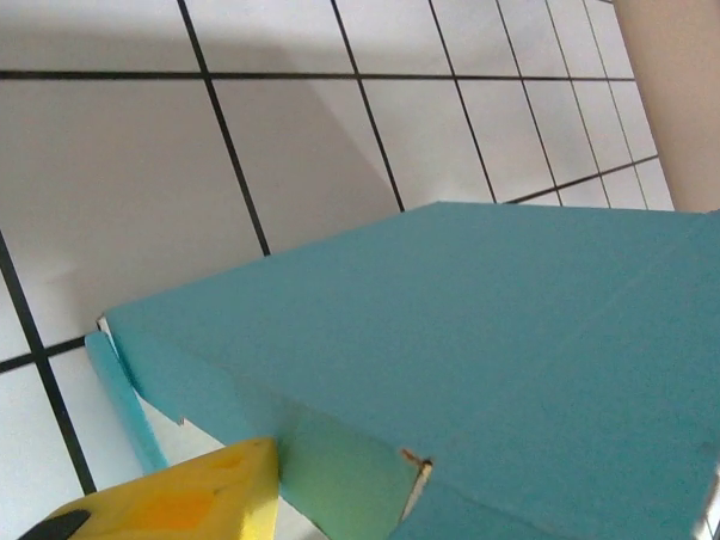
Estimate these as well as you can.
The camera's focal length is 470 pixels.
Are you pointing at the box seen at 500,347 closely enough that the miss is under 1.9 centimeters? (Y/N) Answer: N
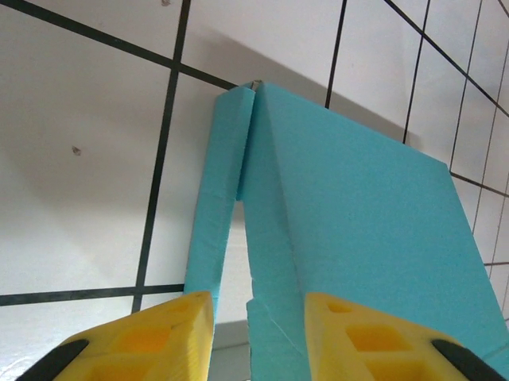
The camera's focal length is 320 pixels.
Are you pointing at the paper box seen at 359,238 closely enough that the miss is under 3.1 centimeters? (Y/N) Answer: N
